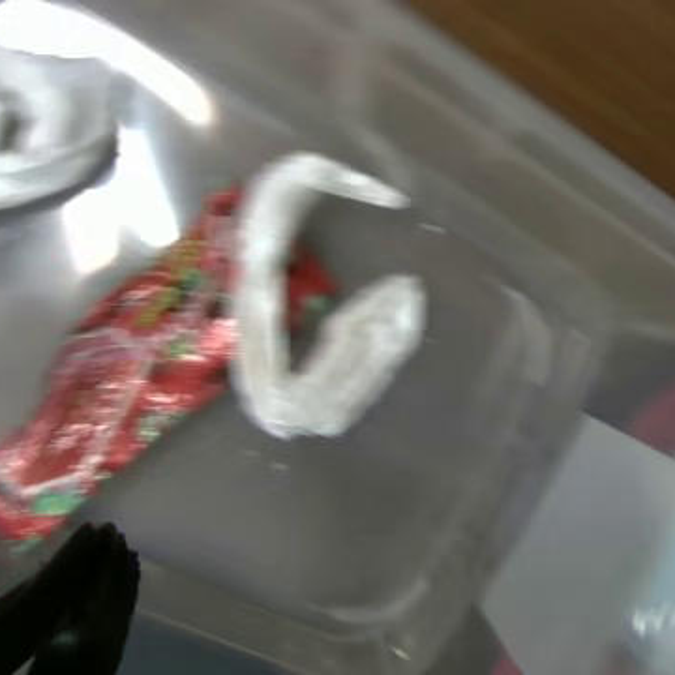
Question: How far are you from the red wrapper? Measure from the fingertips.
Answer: 5.4 in

